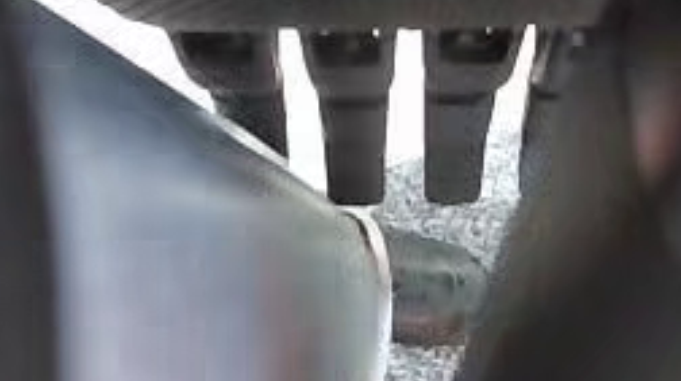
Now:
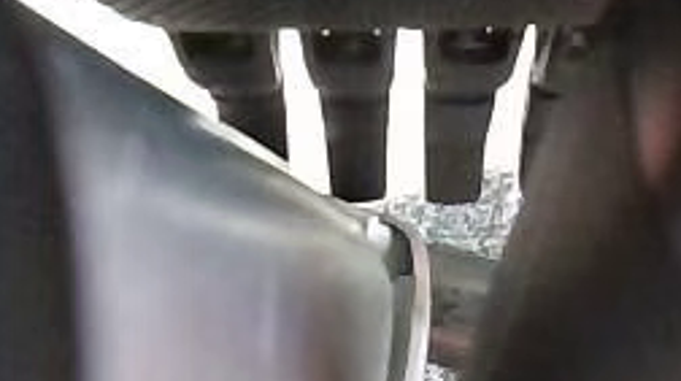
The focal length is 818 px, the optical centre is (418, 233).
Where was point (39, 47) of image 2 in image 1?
on the gripper
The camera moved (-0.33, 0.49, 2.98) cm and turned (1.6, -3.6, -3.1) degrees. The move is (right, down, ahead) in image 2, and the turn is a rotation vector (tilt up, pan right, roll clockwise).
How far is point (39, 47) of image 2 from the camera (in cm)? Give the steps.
Match in image 1: it moves with the camera, so can't triangulate
Depth: about 6.7 cm
